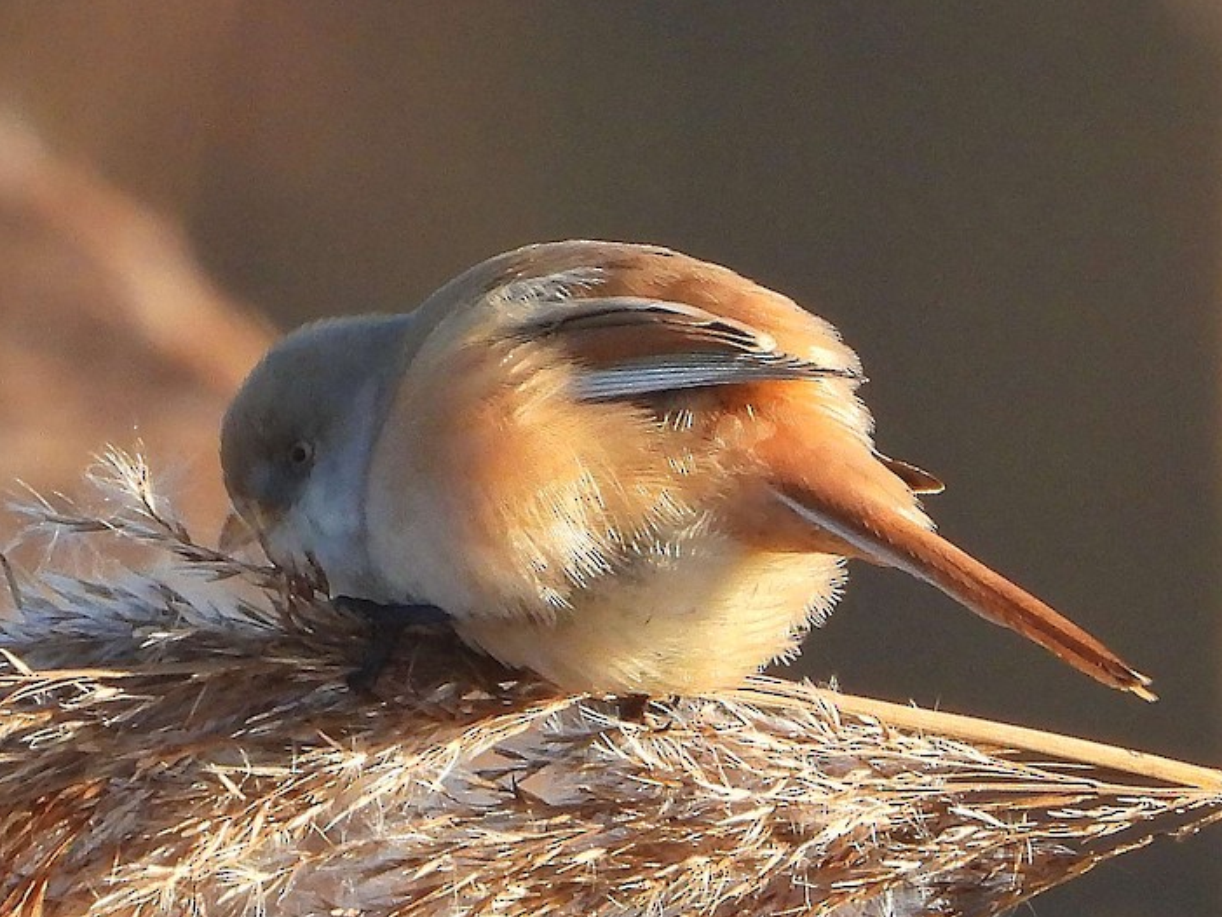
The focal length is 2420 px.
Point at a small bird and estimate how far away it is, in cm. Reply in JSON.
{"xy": [598, 473], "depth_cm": 26.4}
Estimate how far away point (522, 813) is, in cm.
25.0
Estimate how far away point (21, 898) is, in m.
0.24
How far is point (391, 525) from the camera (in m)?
0.27
